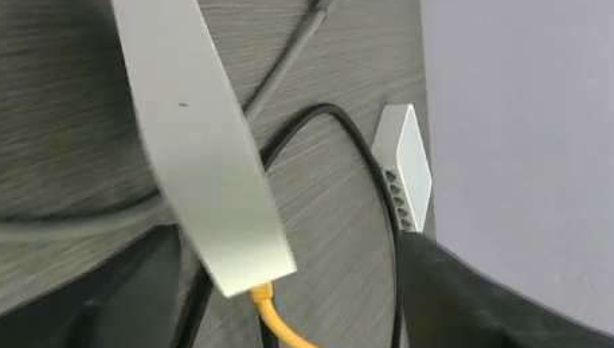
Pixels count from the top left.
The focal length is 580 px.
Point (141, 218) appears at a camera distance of 22 centimetres.
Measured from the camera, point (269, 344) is 30 centimetres away.
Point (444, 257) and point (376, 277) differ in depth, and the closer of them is point (444, 257).
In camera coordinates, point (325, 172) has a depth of 38 centimetres.
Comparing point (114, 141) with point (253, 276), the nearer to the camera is point (253, 276).
